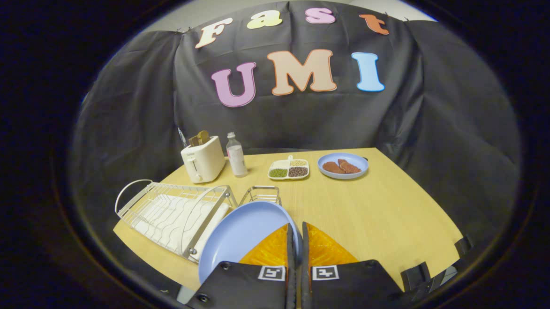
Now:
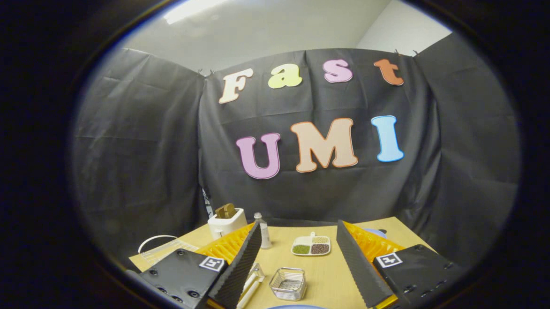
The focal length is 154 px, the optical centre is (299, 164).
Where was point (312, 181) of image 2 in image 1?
[289, 105]
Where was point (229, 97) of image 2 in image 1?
[205, 42]
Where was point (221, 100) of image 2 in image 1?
[197, 45]
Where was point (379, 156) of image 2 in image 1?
[359, 85]
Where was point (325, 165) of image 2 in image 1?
[302, 88]
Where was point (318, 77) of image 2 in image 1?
[299, 19]
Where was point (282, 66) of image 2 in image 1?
[263, 12]
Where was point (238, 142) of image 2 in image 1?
[214, 76]
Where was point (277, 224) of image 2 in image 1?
[254, 153]
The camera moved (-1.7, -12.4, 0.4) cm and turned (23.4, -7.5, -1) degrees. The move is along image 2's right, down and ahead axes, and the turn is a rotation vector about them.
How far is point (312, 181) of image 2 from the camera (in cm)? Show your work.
Same point in image 1: (289, 105)
Lens distortion: too large to triangulate
Depth ≈ 83.5 cm
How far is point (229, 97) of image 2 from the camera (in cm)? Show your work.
Same point in image 1: (205, 42)
Lens distortion: too large to triangulate
Depth ≈ 94.5 cm
